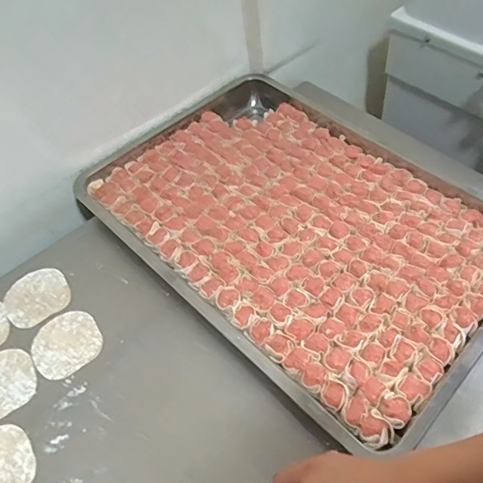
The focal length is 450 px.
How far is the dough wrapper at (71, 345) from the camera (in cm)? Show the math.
Opposite edges: (34, 365), (96, 323)
Physical span ≈ 9.5 cm
Span in the image = √((96 − 34)² + (365 − 323)²) = 75 px
Depth = focal length × physical span / span in the image = 450 × 9.5 / 75 = 57.0 cm
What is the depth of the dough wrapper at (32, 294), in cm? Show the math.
Opposite edges: (6, 315), (66, 280)
Physical span ≈ 9.5 cm
Span in the image = √((66 − 6)² + (315 − 280)²) = 69 px
Depth = focal length × physical span / span in the image = 450 × 9.5 / 69 = 62.0 cm
